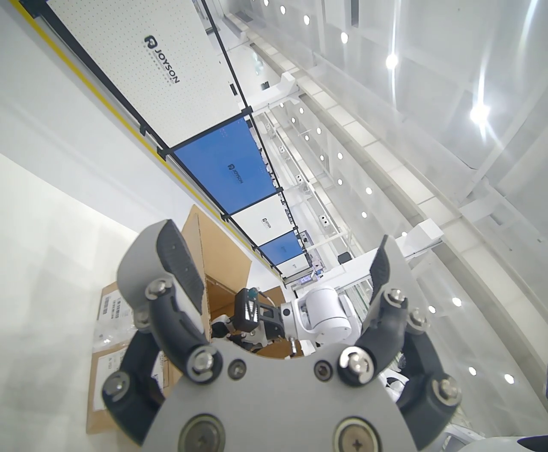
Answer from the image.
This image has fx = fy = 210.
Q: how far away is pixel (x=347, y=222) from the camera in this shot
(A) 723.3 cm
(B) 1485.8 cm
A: (A) 723.3 cm
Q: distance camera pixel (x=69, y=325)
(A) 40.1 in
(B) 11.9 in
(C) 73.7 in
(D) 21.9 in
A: (B) 11.9 in
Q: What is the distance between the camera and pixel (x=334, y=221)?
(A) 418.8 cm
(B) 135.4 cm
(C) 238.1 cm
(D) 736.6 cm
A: (D) 736.6 cm
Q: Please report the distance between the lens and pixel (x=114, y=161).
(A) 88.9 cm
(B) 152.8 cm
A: (B) 152.8 cm
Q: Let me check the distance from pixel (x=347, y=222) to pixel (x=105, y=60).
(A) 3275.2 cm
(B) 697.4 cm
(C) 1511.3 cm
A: (B) 697.4 cm
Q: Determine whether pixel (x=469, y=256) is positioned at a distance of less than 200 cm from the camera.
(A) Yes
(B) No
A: (B) No
